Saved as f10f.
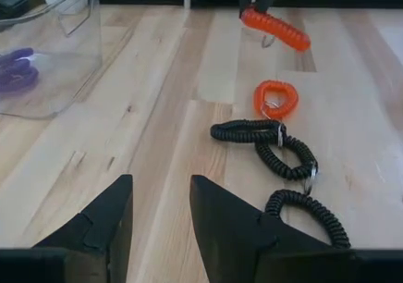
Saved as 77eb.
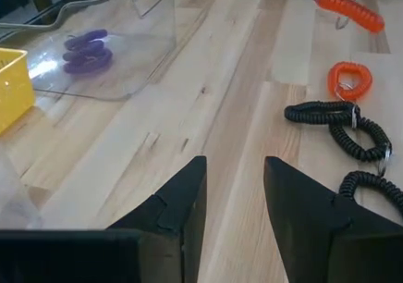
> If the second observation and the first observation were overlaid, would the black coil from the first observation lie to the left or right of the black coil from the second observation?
Left
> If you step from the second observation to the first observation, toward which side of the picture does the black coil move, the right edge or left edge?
Left edge
